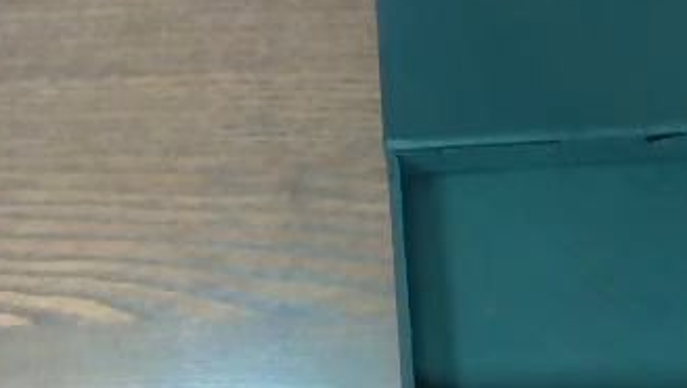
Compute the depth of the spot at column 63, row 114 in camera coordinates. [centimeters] ~41.1 centimeters
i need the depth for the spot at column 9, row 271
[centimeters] ~40.5 centimeters
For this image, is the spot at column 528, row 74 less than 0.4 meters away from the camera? yes
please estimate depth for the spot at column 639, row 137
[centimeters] ~30.9 centimeters
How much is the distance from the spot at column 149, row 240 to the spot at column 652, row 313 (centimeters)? ~28.8 centimeters
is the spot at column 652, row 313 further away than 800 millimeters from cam no
